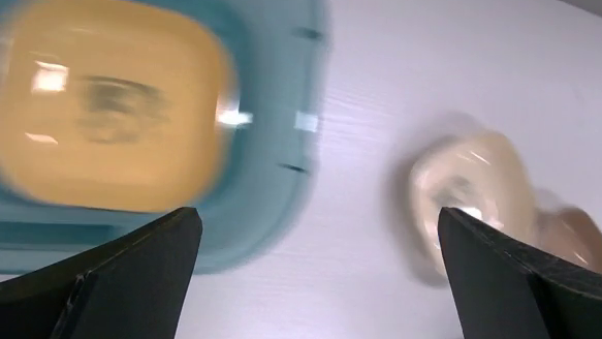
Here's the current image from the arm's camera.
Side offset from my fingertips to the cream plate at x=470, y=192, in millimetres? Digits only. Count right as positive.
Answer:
157
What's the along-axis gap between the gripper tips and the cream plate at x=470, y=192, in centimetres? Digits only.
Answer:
18.0
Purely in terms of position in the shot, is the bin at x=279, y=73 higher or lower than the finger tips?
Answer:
higher
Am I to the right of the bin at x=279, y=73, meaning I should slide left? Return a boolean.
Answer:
true
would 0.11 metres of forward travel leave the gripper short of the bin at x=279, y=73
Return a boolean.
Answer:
true
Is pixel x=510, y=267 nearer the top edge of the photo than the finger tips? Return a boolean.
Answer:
false
